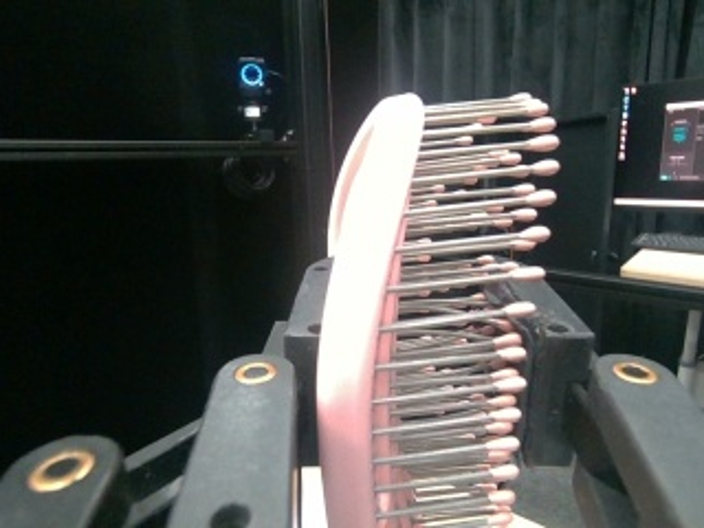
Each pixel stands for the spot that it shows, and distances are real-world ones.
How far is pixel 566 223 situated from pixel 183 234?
1.18 metres

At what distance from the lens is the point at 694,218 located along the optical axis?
1.35m

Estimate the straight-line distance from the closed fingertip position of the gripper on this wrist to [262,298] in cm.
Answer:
138.7

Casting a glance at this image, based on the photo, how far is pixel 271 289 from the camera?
4.880 feet

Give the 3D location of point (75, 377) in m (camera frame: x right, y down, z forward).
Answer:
(-0.629, 0.259, 1.113)

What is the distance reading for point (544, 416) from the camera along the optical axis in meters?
0.08

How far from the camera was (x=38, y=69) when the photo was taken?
0.98 m

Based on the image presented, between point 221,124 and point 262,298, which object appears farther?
point 262,298

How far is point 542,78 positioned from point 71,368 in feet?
6.21

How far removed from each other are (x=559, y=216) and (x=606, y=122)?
33.4cm

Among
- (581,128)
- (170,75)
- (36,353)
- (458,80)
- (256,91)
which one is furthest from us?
(458,80)

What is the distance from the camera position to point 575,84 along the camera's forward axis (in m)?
1.83

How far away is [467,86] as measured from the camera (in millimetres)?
2072

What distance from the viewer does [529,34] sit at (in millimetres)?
1897

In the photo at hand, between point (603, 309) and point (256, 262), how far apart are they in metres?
1.12

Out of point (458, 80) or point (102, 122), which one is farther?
point (458, 80)

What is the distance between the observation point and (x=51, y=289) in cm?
104.8

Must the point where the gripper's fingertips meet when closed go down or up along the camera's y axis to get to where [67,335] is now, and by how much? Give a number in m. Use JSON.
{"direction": "down", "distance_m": 0.150}

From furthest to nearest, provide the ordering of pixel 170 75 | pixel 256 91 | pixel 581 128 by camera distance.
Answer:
pixel 581 128
pixel 256 91
pixel 170 75

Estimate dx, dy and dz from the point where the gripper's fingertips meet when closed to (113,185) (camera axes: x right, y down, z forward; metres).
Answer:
(-0.554, -0.186, 0.993)

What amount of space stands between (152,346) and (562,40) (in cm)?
181.9

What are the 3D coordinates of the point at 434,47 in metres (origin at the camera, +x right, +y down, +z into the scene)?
(0.369, -0.965, 2.107)

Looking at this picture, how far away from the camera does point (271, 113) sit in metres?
1.33

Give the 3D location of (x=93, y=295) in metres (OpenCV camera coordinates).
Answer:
(-0.589, 0.073, 1.113)

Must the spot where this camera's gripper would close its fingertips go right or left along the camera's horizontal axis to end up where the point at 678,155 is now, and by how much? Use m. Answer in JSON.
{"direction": "right", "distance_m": 0.888}

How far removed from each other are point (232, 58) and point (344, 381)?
4.477ft
